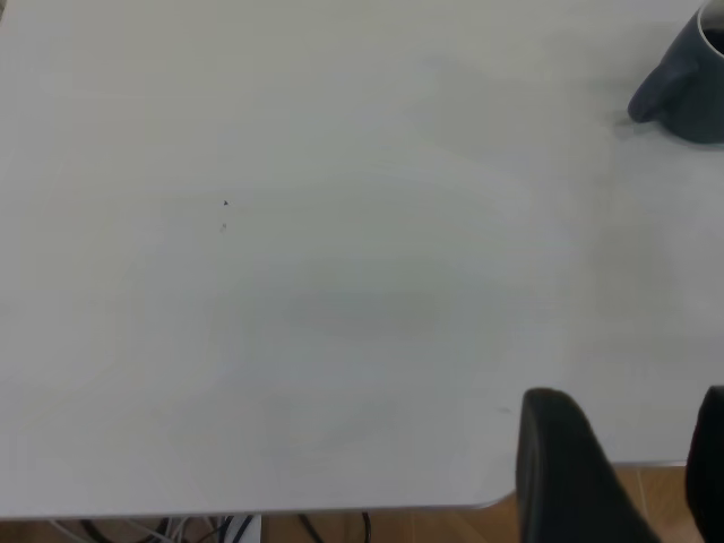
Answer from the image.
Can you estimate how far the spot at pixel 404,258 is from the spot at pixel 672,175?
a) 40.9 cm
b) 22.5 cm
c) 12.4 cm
b) 22.5 cm

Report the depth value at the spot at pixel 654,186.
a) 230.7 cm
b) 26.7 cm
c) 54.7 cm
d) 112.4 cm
c) 54.7 cm

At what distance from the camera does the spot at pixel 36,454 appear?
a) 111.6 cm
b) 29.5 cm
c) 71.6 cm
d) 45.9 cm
d) 45.9 cm

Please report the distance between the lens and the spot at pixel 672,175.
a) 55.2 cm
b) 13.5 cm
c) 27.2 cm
a) 55.2 cm

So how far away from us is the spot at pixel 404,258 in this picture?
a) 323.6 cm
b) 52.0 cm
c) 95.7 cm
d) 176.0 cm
b) 52.0 cm

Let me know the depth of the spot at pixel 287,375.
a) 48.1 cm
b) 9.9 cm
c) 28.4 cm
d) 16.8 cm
a) 48.1 cm

